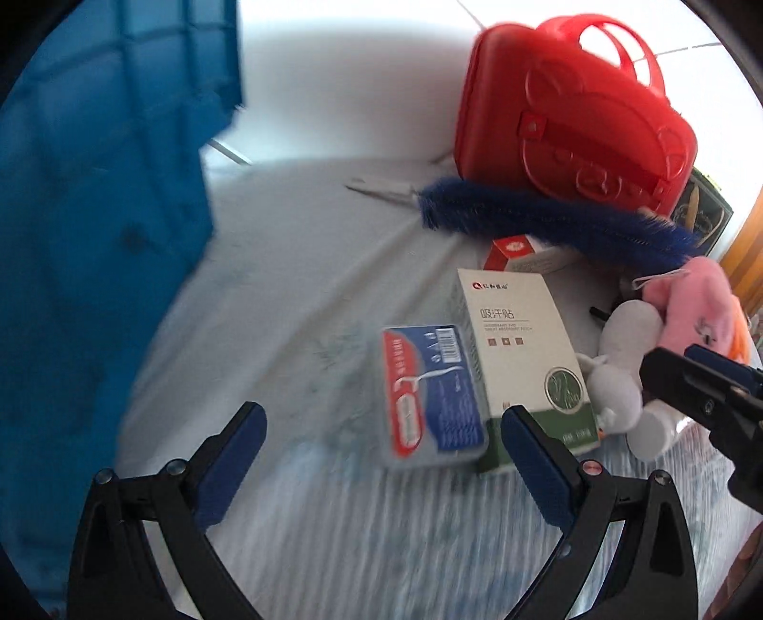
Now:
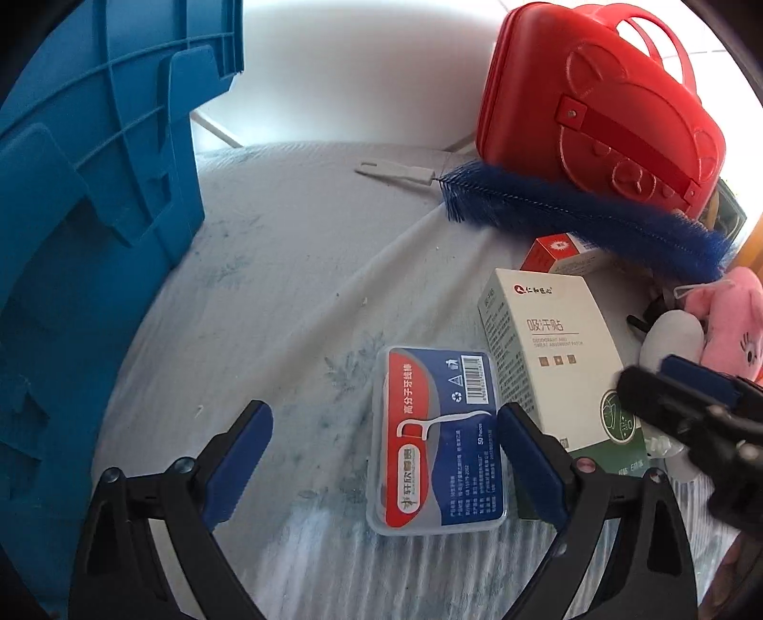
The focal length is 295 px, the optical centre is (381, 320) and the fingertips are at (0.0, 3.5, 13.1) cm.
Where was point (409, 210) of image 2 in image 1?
[390, 220]
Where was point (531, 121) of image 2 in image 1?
[495, 137]
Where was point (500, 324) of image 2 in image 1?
[460, 312]
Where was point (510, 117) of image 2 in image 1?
[478, 134]
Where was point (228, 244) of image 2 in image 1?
[235, 252]
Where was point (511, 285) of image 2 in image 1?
[470, 282]
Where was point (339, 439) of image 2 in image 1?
[327, 399]
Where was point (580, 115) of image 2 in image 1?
[540, 128]
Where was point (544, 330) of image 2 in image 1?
[495, 318]
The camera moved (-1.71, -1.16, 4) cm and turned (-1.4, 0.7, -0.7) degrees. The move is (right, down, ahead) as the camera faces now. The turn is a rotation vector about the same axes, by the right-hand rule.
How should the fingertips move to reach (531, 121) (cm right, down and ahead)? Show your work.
Same point in image 1: (495, 137)
Lens distortion: too large to triangulate
Depth by eye ≈ 18.4 cm
Right of the camera ≈ 12.7 cm
Down from the camera ≈ -16.9 cm
From the fingertips = (right, down, depth) - fingertips = (12.7, -16.9, 18.4) - (0.0, 3.5, 13.1) = (12.7, -20.4, 5.3) cm
Between the fingers? no
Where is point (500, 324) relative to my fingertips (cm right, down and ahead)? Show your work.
Same point in image 1: (460, 312)
Lens distortion: too large to triangulate
Depth by eye ≈ 15.2 cm
Right of the camera ≈ 6.5 cm
Down from the camera ≈ 0.2 cm
From the fingertips = (right, down, depth) - fingertips = (6.5, 0.2, 15.2) - (0.0, 3.5, 13.1) = (6.5, -3.3, 2.1) cm
Between the fingers? no
